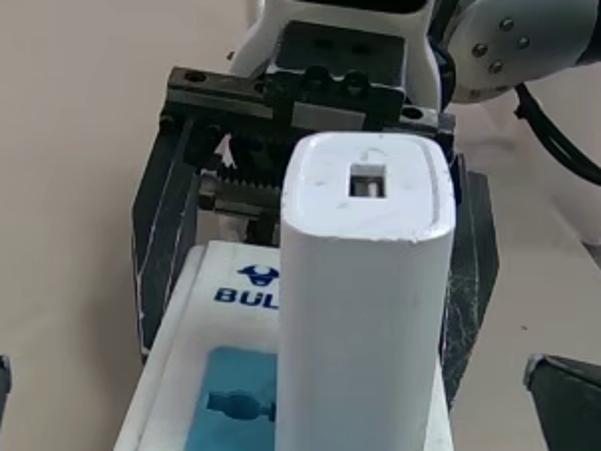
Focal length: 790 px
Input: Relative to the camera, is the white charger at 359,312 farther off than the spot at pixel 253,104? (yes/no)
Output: no
